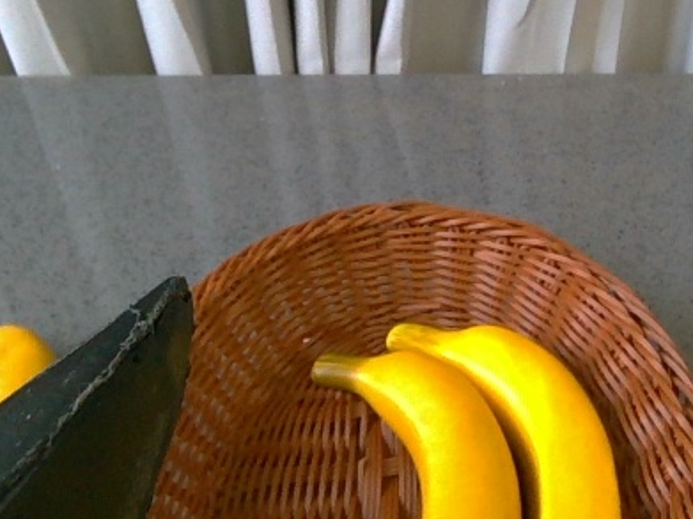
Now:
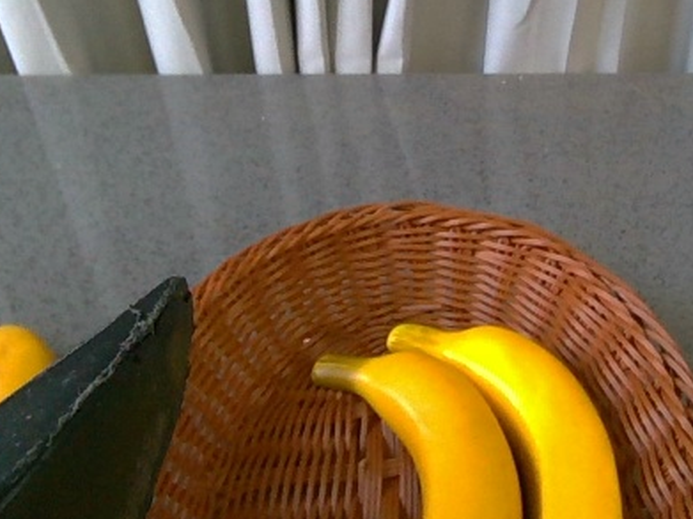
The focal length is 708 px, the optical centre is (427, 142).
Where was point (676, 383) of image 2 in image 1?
[674, 382]
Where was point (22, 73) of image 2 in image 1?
[21, 74]
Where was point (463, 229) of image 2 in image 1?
[462, 229]
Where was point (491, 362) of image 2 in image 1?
[490, 361]
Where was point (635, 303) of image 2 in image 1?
[633, 303]
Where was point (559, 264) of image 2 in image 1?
[557, 264]
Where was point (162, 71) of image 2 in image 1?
[161, 72]
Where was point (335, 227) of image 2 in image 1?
[334, 227]
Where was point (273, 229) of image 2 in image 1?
[272, 229]
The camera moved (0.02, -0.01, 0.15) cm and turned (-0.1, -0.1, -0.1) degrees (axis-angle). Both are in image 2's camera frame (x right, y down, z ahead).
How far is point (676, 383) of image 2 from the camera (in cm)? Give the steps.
Same point in image 1: (674, 382)
Lens distortion: small
With the camera's turn undone = (674, 382) rotated by (0.1, 0.1, 0.1) degrees = (675, 381)
Parallax in y = 381 - 383 = -2 px, too small to triangulate
Estimated depth ~ 29.0 cm
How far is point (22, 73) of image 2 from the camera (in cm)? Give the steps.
Same point in image 1: (21, 74)
Lens distortion: small
With the camera's turn undone = (21, 74) rotated by (0.1, 0.1, 0.1) degrees = (23, 72)
Parallax in x = 23 - 22 = 1 px, too small to triangulate
Estimated depth ~ 68.2 cm
